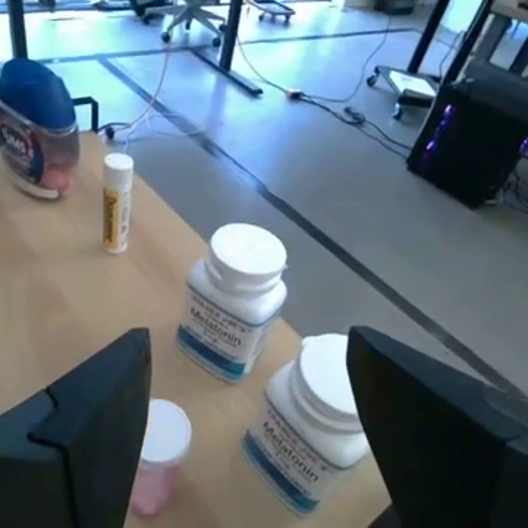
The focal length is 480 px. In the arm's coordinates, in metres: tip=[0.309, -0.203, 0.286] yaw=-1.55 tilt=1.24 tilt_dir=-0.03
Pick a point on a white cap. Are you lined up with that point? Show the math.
White cap: at (167, 434)
Going straight down, the gripper lands: below the image
Error right in the image ≈ -0.013 m
Error up in the image ≈ 0.026 m
Image right, in the arm's axes = (cos(yaw), sin(yaw)) = (cos(-1.55), sin(-1.55)) = (0.021, -1.000)
Image up, in the arm's axes = (-sin(yaw), cos(yaw)) = (1.000, 0.021)
Move = error right × image right + error up × image up = -0.013 × (0.021, -1.000) + 0.026 × (1.000, 0.021) = (0.026, 0.014) m
Target = tip + move = (0.309, -0.203) + (0.026, 0.014) = (0.335, -0.189) m
Length of the move = √(0.026² + 0.014²) = 0.030 m
Lined up (within 0.02 m)? 0.030 ≥ 0.02, so no
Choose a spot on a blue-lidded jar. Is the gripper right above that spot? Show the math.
Blue-lidded jar: at (37, 126)
Going straight down, the gripper lands: below the image
Error right in the image ≈ -0.120 m
Error up in the image ≈ 0.233 m
Image right, in the arm's axes = (cos(yaw), sin(yaw)) = (cos(-1.55), sin(-1.55)) = (0.021, -1.000)
Image up, in the arm's axes = (-sin(yaw), cos(yaw)) = (1.000, 0.021)
Move = error right × image right + error up × image up = -0.120 × (0.021, -1.000) + 0.233 × (1.000, 0.021) = (0.230, 0.125) m
Target = tip + move = (0.309, -0.203) + (0.230, 0.125) = (0.539, -0.078) m
Length of the move = √(0.230² + 0.125²) = 0.262 m
Lined up (within 0.02 m)? 0.262 ≥ 0.02, so no
